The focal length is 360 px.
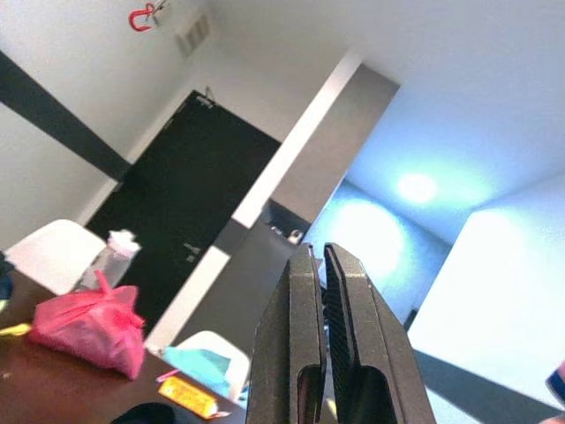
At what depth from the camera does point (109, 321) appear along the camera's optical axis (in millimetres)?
646

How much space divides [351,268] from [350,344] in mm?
22

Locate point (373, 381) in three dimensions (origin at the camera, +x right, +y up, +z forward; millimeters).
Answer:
(17, -34, 68)

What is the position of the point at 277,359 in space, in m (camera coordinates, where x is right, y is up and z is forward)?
(-0.001, -0.029, 0.068)

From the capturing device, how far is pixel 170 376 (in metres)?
0.79

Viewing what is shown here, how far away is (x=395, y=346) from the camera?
7.2 cm

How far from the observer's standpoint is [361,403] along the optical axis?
7.0cm

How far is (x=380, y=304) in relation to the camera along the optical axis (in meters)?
0.08

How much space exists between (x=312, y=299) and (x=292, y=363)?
1.7cm

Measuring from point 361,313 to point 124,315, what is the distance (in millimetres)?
717

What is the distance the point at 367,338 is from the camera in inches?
2.84

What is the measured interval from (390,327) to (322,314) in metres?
0.01

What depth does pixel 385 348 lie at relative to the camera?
7.1 centimetres

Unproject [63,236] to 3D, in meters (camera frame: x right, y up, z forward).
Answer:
(-0.787, -0.102, 1.241)

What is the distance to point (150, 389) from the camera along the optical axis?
70.0cm

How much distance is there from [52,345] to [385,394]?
70.4 centimetres

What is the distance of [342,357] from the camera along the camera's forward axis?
0.07 m
